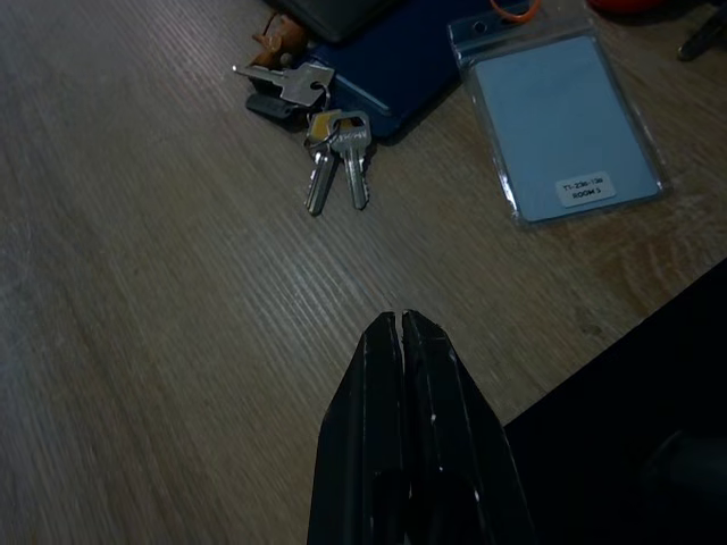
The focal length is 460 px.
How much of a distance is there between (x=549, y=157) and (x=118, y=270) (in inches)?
7.70

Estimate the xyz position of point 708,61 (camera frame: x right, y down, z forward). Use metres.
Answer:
(0.148, -0.094, 0.200)

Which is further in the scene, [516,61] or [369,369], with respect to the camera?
[516,61]

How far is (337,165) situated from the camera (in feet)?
0.696

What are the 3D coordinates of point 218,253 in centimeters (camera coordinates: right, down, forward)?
(-6.6, -1.0, 20.4)

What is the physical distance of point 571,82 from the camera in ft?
0.671

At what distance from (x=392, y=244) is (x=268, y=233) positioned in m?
0.056

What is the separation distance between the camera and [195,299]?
19.7 centimetres

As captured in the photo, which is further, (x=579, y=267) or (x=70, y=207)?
(x=70, y=207)

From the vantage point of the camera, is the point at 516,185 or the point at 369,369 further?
the point at 516,185

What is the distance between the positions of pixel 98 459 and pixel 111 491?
1.4 centimetres

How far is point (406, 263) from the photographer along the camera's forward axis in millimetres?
189

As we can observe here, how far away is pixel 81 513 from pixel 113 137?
17.5 cm

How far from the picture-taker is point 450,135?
0.208 metres

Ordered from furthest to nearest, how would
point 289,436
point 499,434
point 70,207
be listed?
point 70,207 > point 289,436 > point 499,434

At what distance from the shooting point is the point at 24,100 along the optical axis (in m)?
0.257

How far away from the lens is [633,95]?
199 mm

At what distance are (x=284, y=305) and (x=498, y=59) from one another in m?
0.150

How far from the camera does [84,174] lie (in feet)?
0.755

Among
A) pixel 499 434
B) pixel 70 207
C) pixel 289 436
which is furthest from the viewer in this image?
pixel 70 207

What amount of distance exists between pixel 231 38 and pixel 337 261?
0.146 meters

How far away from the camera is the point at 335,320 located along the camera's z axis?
185 millimetres

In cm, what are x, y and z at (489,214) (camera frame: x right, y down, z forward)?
(5.1, -2.6, 19.1)
